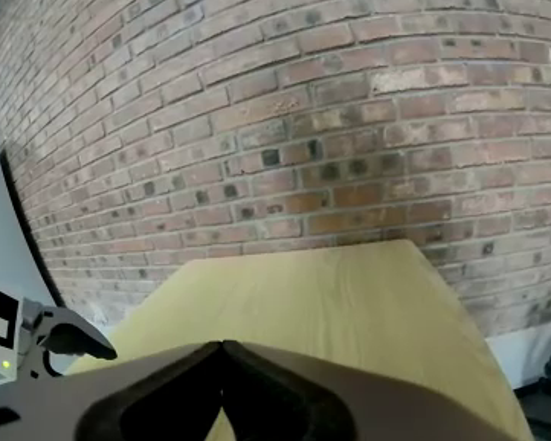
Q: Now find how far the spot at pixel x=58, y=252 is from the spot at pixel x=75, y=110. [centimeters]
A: 73.5
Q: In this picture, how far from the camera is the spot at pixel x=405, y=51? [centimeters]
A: 42.6
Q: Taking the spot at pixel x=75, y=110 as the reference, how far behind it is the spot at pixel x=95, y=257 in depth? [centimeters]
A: 19.9
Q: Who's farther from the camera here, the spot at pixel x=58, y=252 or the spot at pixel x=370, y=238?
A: spot at pixel x=58, y=252
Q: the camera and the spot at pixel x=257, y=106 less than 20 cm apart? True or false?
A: false
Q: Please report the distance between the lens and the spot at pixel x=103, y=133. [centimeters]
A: 58.6
